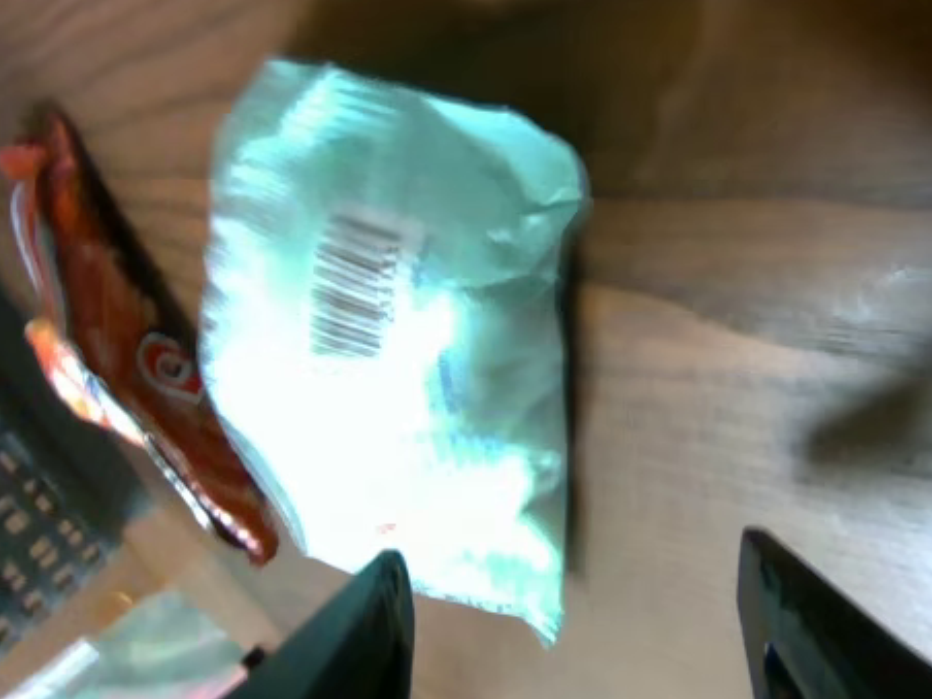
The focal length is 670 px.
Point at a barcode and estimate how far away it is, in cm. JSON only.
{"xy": [361, 258], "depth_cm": 8.6}
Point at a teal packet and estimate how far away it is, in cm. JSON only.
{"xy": [403, 196], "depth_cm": 8.6}
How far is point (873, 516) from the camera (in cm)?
9.6
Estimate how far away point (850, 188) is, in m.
0.074
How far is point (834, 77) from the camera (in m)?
0.068
